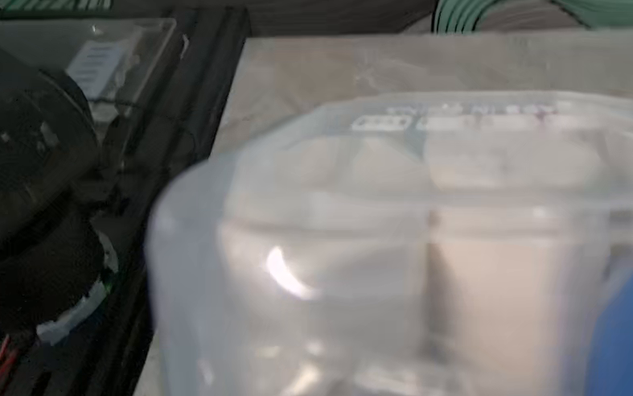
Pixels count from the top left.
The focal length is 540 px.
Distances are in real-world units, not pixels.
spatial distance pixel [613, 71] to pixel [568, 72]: 4.6 centimetres
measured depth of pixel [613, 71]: 46.9 centimetres
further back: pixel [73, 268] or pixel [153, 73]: pixel [153, 73]
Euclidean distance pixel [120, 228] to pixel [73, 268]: 7.9 centimetres
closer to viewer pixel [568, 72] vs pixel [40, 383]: pixel [40, 383]
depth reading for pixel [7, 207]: 26.4 centimetres
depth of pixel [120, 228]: 41.3 centimetres
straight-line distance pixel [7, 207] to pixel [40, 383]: 12.5 centimetres
